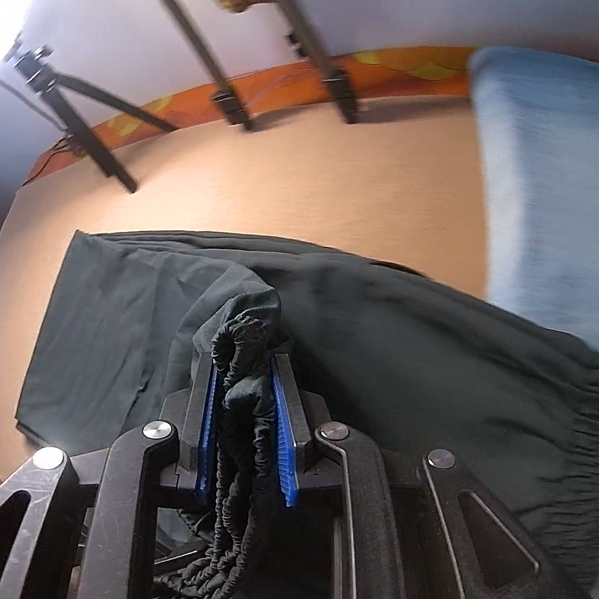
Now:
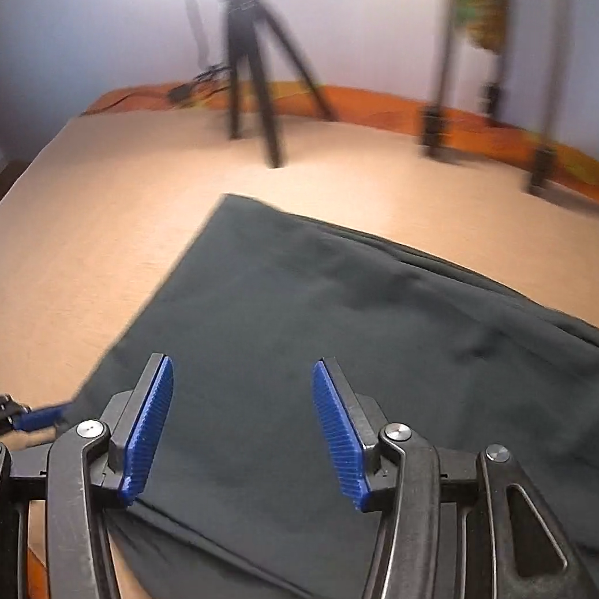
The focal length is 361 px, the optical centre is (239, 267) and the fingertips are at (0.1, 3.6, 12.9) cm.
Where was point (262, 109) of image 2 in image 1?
[98, 152]
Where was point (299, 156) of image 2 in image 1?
[150, 175]
